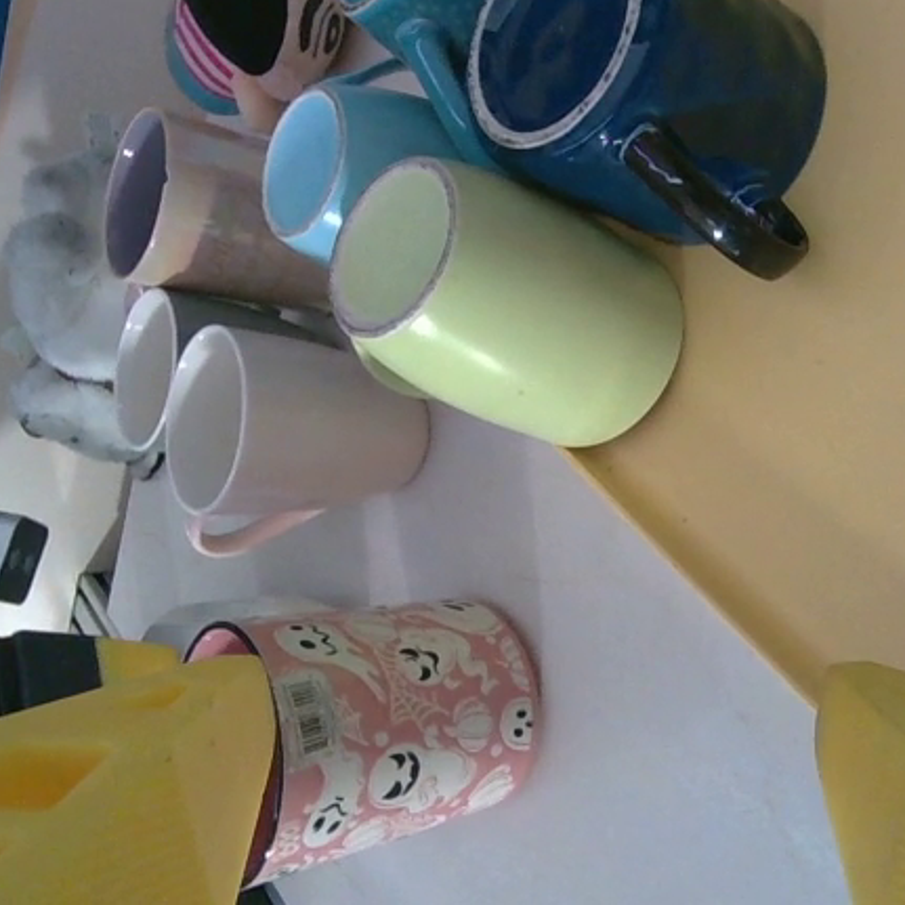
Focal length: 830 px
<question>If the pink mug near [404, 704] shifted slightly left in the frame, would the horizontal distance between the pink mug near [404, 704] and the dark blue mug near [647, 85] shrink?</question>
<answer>no</answer>
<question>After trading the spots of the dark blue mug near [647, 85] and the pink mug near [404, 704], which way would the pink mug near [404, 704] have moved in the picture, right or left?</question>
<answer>right</answer>
